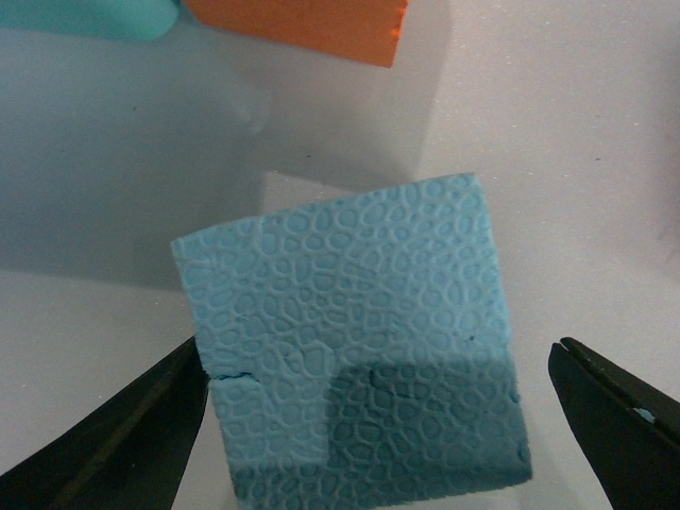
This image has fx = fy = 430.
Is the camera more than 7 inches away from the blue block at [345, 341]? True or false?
false
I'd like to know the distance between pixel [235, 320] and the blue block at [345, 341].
about 0.8 inches
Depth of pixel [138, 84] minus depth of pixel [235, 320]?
about 2.4 inches
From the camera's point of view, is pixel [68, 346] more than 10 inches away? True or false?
false
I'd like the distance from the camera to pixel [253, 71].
about 5.3 inches
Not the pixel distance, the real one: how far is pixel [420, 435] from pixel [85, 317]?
about 4.7 inches
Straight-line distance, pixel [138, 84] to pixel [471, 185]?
about 4.6 inches
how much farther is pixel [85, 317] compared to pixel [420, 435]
about 2.5 inches
